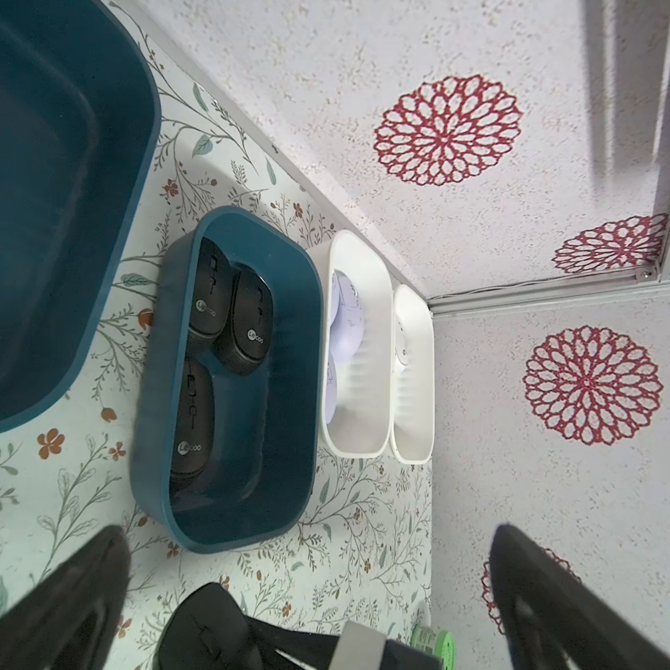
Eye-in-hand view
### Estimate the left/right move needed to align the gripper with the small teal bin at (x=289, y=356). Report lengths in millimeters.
28mm left

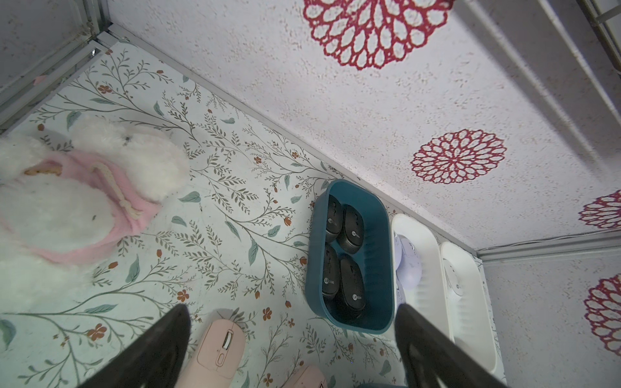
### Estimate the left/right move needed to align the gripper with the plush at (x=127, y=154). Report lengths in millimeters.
176mm left

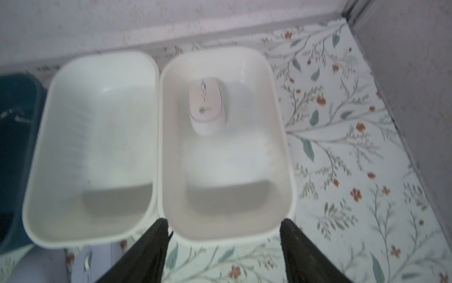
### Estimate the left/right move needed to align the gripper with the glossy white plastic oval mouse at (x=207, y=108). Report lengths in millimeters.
28mm left

